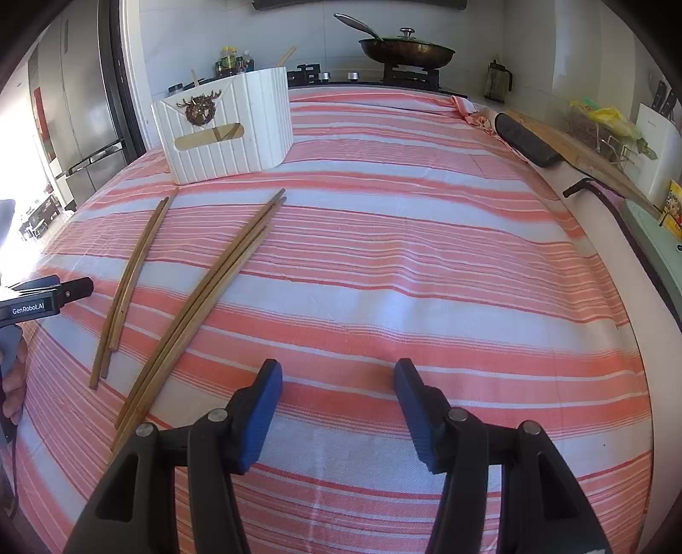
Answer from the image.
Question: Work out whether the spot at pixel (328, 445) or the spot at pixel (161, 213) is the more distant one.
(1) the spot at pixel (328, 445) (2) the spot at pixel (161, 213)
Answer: 2

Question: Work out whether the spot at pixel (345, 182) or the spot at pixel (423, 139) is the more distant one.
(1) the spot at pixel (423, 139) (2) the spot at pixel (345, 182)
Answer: 1

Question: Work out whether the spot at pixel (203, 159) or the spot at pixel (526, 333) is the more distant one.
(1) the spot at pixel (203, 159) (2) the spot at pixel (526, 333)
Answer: 1

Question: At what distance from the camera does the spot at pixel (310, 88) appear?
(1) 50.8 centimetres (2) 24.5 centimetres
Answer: 1

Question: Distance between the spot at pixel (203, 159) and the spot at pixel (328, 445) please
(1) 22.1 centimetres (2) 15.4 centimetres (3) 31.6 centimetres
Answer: 3

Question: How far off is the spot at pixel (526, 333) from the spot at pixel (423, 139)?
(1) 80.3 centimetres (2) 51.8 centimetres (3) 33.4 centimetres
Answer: 3

